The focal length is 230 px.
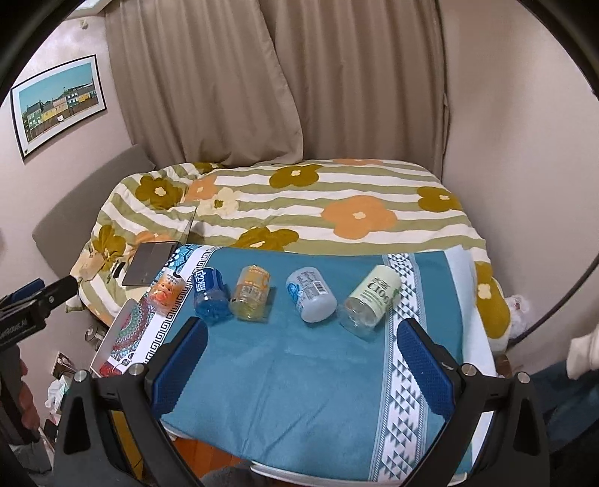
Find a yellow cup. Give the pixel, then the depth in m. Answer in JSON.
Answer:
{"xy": [251, 294], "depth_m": 0.363}

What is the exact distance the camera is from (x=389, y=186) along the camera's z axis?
998 mm

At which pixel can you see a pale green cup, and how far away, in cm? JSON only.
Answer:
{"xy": [370, 301], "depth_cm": 31.7}

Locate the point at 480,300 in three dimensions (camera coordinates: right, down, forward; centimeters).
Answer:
(45.2, 11.3, 44.1)

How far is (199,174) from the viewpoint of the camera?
1422 mm

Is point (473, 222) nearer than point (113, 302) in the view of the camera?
No

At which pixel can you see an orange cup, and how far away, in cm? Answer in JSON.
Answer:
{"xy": [166, 291], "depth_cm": 39.8}

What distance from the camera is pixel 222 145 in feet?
4.82

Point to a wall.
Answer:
[524, 149]

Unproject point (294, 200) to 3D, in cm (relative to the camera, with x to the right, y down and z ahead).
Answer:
(-2.5, -24.6, 100.4)

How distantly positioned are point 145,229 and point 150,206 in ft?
0.54

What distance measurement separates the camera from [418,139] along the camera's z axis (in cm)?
121.2

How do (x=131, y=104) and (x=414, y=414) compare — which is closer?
(x=414, y=414)

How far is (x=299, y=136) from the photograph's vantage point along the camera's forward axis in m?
1.19

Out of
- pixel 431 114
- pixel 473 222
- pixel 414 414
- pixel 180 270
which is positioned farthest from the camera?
pixel 431 114

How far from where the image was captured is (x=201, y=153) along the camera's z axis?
1.46 meters

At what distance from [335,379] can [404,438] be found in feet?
0.46

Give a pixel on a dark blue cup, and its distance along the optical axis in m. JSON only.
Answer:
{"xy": [210, 295], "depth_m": 0.364}

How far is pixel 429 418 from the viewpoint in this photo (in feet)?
0.73

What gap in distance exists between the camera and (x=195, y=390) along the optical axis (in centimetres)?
29.5

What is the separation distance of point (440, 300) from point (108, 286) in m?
1.20

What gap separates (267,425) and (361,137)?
149.2 cm
